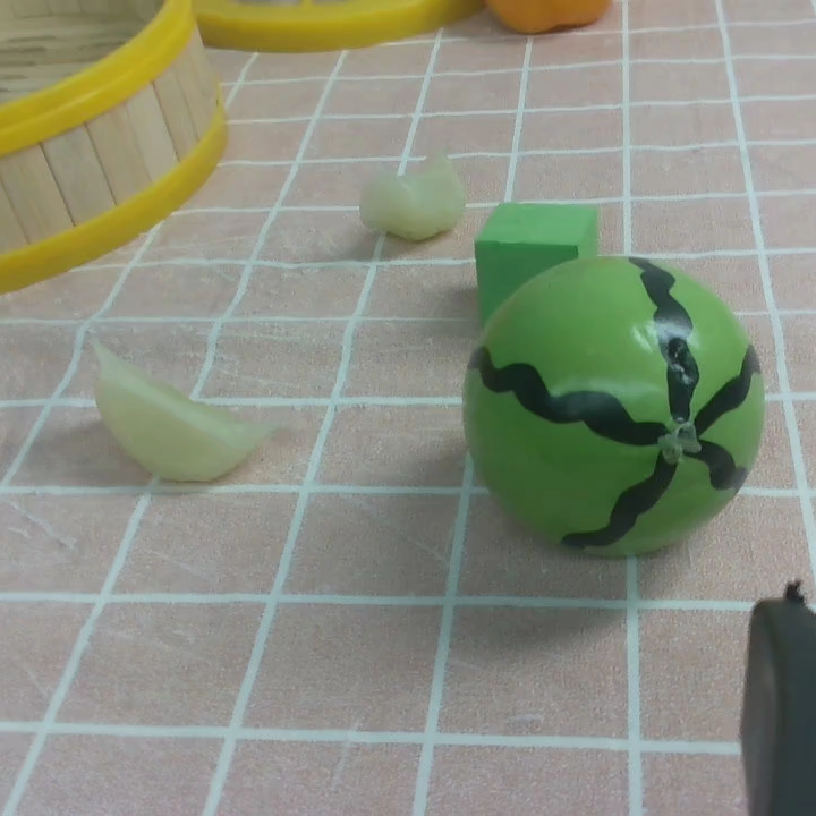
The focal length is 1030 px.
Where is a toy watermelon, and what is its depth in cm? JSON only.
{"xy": [613, 377], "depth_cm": 23.0}
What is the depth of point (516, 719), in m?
0.247
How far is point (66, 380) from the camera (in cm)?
36.5
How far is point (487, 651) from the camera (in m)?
0.263
